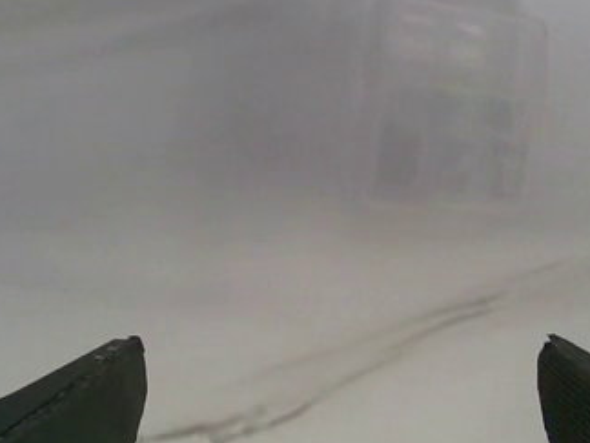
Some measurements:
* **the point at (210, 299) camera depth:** 208mm
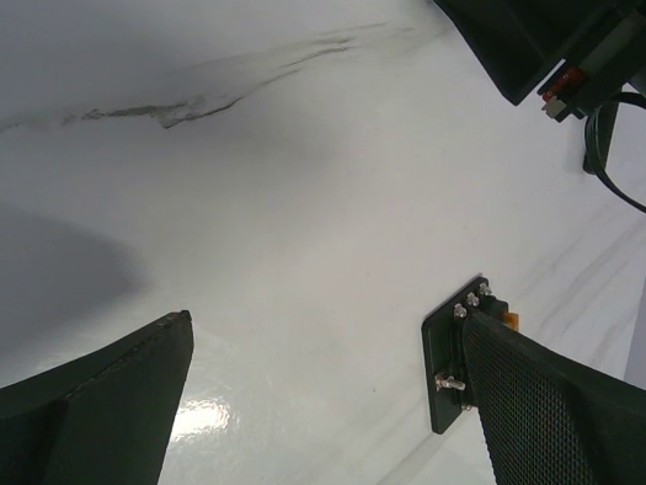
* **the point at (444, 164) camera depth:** 272mm
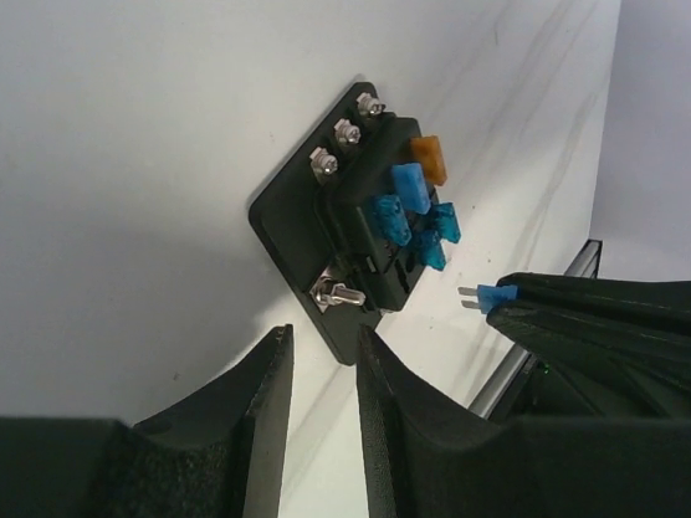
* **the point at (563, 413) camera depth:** 438mm
